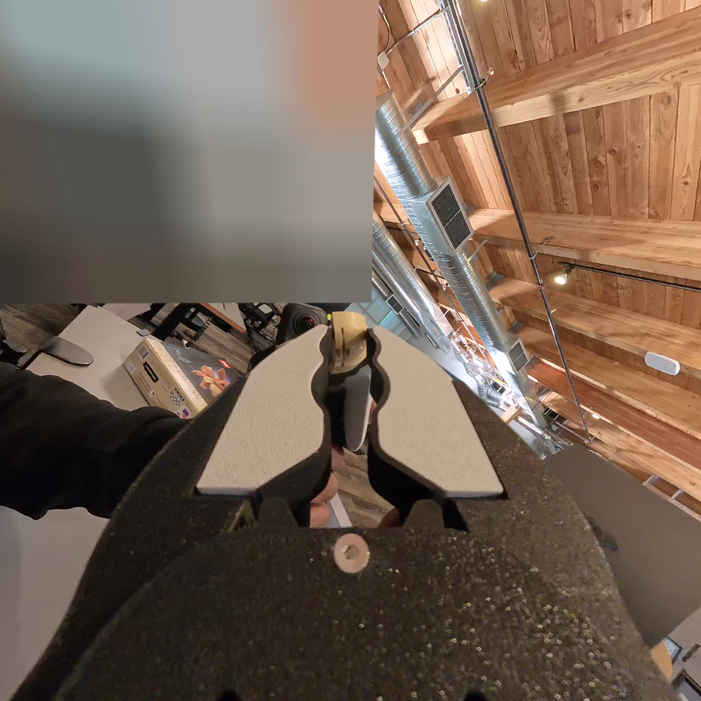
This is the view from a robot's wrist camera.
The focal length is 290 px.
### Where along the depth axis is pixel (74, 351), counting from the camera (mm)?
552 millimetres

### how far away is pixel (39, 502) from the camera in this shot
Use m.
0.253 metres

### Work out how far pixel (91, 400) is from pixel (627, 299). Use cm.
425.4 centimetres

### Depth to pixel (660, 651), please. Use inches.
16.1 inches

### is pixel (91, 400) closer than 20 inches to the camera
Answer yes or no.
yes

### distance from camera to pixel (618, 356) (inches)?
154.5 inches

